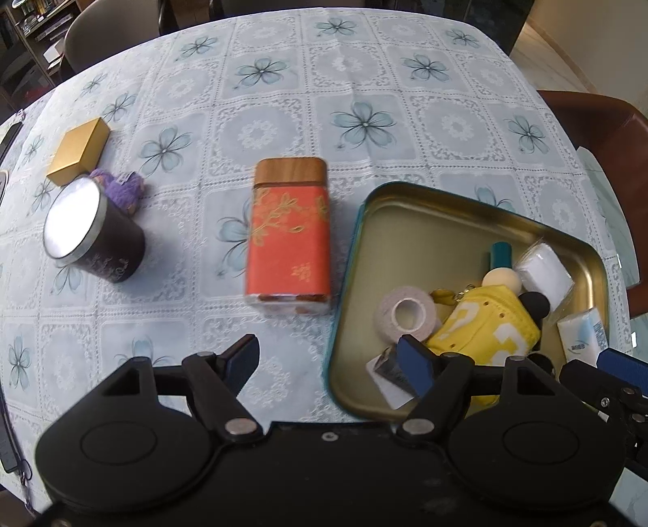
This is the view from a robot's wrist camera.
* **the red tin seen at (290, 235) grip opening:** 0.058 m
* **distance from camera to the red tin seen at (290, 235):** 0.213 m
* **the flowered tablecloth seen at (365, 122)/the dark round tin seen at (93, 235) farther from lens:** the flowered tablecloth
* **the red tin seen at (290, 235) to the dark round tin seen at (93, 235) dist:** 0.166 m
